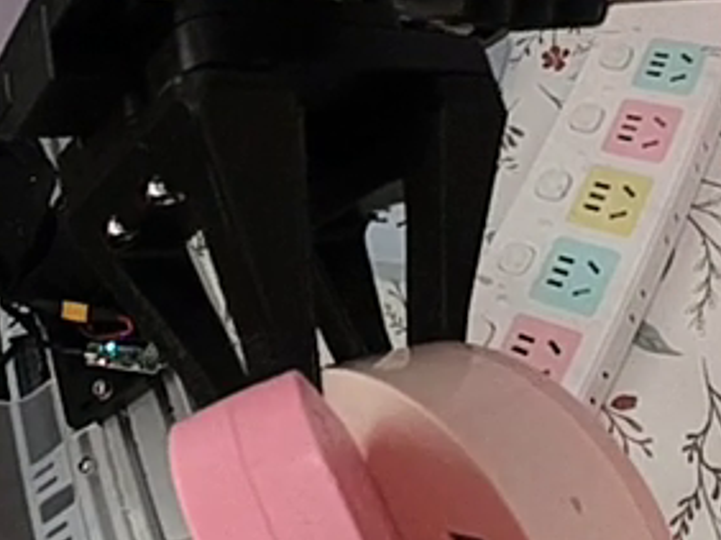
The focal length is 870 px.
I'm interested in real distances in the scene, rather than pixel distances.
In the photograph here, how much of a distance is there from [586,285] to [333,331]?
8.49 inches

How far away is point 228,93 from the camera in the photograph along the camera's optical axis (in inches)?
5.32

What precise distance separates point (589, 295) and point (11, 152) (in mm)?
319

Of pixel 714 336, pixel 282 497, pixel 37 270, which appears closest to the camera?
pixel 282 497

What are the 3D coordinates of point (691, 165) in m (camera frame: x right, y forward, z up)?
(0.157, 0.392, 0.048)

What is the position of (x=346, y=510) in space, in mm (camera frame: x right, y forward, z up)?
(-1, 88, -25)

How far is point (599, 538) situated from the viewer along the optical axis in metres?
0.120

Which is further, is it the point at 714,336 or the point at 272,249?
the point at 714,336

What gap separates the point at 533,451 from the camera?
0.413ft

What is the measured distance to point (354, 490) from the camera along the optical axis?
0.302 feet

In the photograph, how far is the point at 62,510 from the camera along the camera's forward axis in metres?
0.486

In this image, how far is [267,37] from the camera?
0.467 feet

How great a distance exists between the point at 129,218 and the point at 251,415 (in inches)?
3.07

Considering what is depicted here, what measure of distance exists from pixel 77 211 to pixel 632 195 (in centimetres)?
28.9

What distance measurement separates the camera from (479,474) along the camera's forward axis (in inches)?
4.68

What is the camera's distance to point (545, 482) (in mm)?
122

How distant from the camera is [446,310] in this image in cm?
16.9

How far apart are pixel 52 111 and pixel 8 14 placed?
0.557 metres

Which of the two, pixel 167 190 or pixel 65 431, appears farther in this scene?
pixel 65 431

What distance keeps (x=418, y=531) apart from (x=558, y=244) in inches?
11.64

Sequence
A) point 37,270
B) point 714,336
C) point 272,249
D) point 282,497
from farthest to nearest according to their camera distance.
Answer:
point 37,270, point 714,336, point 272,249, point 282,497

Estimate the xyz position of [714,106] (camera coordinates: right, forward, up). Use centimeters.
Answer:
(17.4, 39.9, 7.8)
